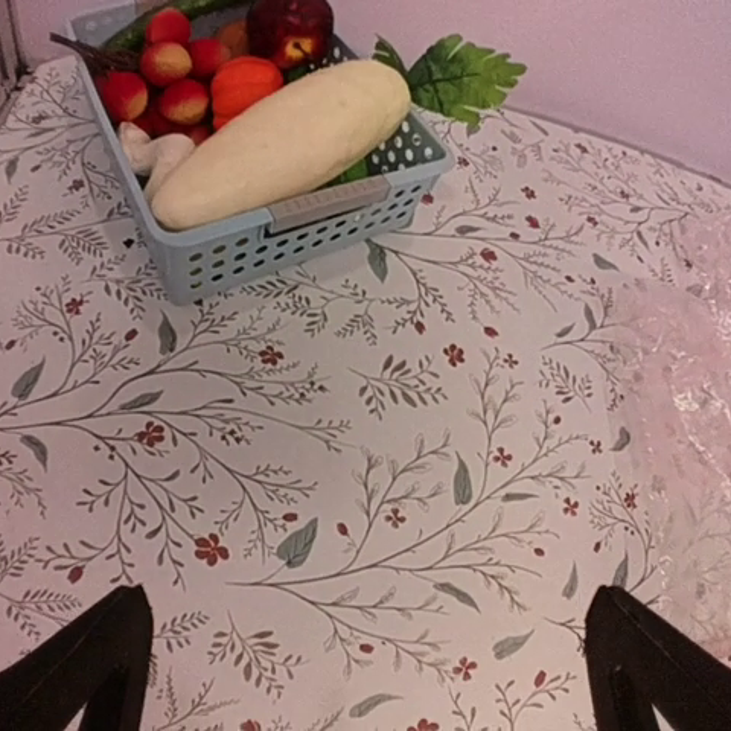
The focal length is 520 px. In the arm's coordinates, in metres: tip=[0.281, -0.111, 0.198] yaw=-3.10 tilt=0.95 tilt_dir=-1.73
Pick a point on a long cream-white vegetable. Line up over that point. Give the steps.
Long cream-white vegetable: at (302, 136)
Spot straight below the gripper: (276, 609)
Error right in the image ≈ -0.015 m (as if seen from straight overhead; perspective puts the point's pixel right of the landing spot)
Error up in the image ≈ 0.240 m
Image right, in the arm's axes = (cos(yaw), sin(yaw)) = (cos(-3.10), sin(-3.10)) = (-0.999, -0.042)
Image up, in the arm's axes = (-sin(yaw), cos(yaw)) = (0.042, -0.999)
Move = error right · image right + error up · image up = -0.015 · (-0.999, -0.042) + 0.240 · (0.042, -0.999) = (0.025, -0.239) m
New position = tip + move = (0.281, -0.111) + (0.025, -0.239) = (0.306, -0.350) m
Distance to move = √(0.025² + (-0.239)²) = 0.240 m
Lined up already (within 0.02 m)? 0.240 ≥ 0.02, so no
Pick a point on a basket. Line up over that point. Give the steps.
Basket: at (213, 258)
Spot straight below the gripper: (276, 609)
Error right in the image ≈ -0.054 m
Error up in the image ≈ 0.191 m
Image right, in the arm's axes = (cos(yaw), sin(yaw)) = (cos(-3.10), sin(-3.10)) = (-0.999, -0.042)
Image up, in the arm's axes = (-sin(yaw), cos(yaw)) = (0.042, -0.999)
Move = error right · image right + error up · image up = -0.054 · (-0.999, -0.042) + 0.191 · (0.042, -0.999) = (0.062, -0.189) m
New position = tip + move = (0.281, -0.111) + (0.062, -0.189) = (0.343, -0.300) m
Distance to move = √(0.062² + (-0.189)²) = 0.199 m
Lined up already (within 0.02 m)? 0.199 ≥ 0.02, so no
